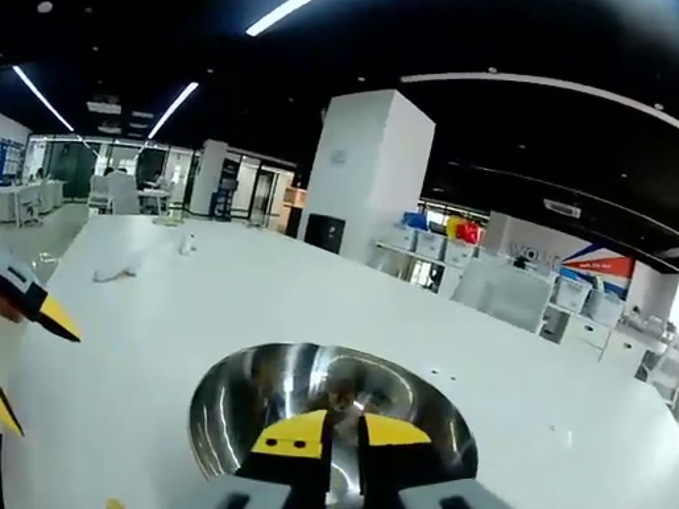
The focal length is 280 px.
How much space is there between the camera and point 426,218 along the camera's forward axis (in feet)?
8.958

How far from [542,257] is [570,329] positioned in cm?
657.5

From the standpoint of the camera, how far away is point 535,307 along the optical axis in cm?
97.8

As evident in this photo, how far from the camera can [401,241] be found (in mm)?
2744

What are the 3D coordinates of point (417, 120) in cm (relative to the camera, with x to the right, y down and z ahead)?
(95.8, -170.1, 312.2)

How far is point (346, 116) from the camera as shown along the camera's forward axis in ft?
10.411

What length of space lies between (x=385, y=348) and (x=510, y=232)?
868.8cm

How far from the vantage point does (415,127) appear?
3.136 meters

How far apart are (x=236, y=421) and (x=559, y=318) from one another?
2.303 m

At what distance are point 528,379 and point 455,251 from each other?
1970 mm

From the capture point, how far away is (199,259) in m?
0.779

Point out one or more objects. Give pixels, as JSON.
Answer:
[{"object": "stainless steel bowl", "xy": [330, 417]}]

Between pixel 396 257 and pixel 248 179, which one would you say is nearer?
pixel 396 257

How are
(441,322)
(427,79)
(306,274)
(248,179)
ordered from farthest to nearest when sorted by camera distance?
(248,179) > (427,79) > (306,274) > (441,322)

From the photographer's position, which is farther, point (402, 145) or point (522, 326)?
point (402, 145)

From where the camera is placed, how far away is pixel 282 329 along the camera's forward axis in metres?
0.474

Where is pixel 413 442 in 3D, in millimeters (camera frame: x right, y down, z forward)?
(24, 62, 74)

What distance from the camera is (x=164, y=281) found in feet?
1.762
